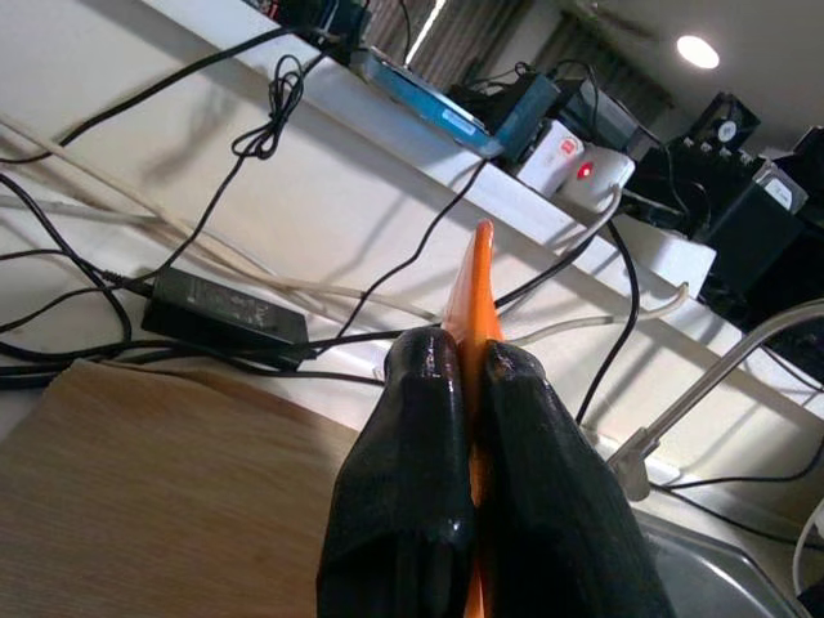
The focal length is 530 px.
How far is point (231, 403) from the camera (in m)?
0.386
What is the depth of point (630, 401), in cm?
65.0
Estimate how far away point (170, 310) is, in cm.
40.5
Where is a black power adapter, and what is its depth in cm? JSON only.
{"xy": [193, 309], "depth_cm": 41.3}
